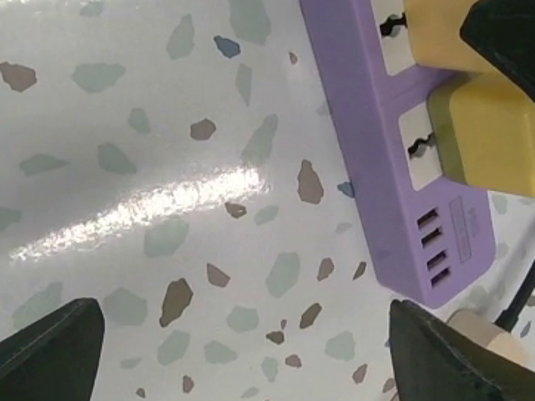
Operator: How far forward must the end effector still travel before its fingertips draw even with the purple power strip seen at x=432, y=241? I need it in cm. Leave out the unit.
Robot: 7.6
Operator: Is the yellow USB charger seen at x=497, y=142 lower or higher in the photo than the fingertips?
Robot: Higher
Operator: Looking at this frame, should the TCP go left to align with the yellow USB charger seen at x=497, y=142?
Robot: No
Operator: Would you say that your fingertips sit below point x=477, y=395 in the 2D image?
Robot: No
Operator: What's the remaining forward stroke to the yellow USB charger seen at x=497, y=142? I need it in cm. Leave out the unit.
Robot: 7.3
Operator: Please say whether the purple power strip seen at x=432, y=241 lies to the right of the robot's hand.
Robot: Yes
